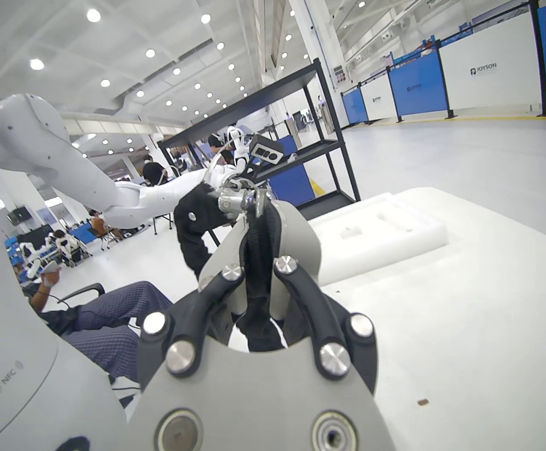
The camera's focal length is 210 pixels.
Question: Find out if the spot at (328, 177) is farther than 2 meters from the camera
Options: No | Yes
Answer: Yes

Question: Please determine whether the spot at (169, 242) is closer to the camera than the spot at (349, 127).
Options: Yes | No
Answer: Yes

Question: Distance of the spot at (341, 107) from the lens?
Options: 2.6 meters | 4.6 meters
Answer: 4.6 meters

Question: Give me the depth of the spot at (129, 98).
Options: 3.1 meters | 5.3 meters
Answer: 5.3 meters

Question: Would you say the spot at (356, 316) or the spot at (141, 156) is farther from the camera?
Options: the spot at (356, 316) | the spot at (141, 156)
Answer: the spot at (141, 156)

